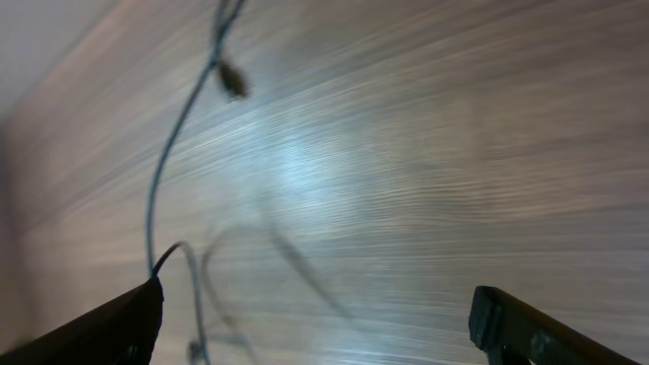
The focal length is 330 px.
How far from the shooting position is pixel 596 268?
22.3 centimetres

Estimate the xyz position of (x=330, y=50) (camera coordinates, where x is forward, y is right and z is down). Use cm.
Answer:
(30.9, 0.8, -12.4)

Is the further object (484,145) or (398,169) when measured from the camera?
(398,169)

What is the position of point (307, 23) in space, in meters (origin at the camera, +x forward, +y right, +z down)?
(0.319, -0.013, -0.154)

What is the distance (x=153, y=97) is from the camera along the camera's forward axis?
0.463 meters

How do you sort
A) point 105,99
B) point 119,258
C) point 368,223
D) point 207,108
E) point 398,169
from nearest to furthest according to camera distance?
point 398,169, point 368,223, point 207,108, point 105,99, point 119,258

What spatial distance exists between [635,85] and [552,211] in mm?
91

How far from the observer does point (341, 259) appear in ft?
1.080

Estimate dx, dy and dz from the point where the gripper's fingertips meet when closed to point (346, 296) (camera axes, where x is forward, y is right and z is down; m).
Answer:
(0.237, 0.026, 0.081)

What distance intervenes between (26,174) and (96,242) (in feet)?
1.067

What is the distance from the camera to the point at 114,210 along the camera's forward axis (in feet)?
1.832

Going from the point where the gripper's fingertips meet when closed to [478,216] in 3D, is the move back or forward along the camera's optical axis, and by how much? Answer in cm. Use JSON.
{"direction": "forward", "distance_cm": 16.4}

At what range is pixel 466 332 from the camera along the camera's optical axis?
27.3 centimetres

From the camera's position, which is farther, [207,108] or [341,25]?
[207,108]

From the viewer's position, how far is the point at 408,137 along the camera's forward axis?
28.1 cm

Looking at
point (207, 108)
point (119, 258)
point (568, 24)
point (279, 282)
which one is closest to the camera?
point (568, 24)

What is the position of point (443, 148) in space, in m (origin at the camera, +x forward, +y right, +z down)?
(0.266, 0.099, -0.027)

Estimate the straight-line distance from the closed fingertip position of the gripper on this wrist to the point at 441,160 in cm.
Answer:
20.6

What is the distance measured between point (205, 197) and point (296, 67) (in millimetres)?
209

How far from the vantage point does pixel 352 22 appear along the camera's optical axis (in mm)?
295

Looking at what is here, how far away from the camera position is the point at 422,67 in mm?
267

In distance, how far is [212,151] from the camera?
0.411 meters

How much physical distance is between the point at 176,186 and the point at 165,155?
0.155 feet

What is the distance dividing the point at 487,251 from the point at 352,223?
11.8 cm

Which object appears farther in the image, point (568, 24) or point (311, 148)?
point (311, 148)

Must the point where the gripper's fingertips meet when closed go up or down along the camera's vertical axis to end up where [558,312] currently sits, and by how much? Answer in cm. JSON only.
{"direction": "down", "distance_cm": 6.1}

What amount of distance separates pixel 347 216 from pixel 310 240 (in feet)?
0.174
